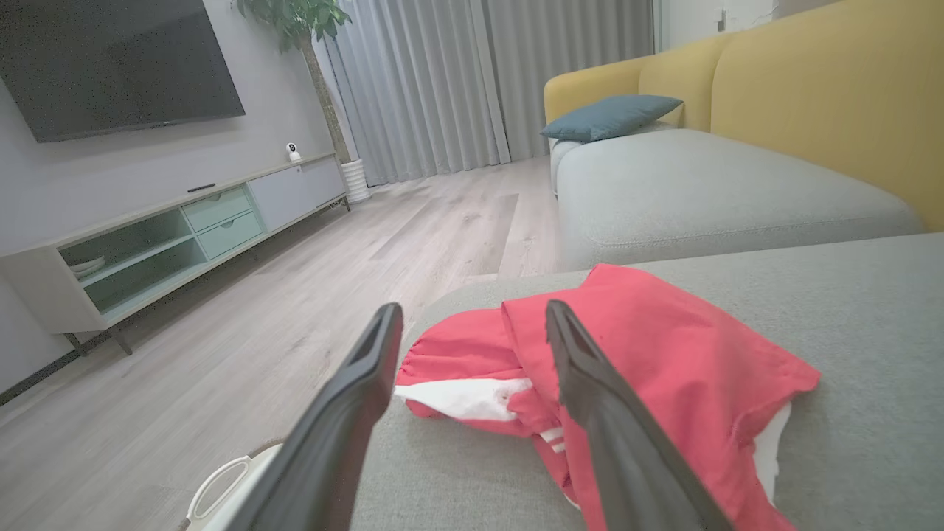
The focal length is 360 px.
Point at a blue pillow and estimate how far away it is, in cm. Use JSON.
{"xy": [605, 120], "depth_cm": 155.9}
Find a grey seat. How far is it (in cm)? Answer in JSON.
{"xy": [841, 299], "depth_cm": 31.2}
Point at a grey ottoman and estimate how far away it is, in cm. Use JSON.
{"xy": [673, 194], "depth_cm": 70.5}
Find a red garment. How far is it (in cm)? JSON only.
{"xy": [712, 377], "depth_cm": 19.0}
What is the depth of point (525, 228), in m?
1.791
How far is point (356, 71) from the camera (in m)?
3.584
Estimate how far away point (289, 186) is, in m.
2.386
